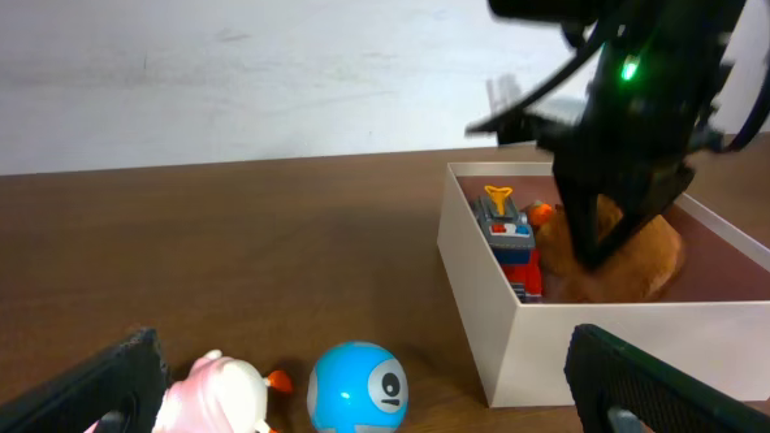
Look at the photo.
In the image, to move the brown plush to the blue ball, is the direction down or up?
down
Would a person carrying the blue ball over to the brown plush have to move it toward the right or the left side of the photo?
right
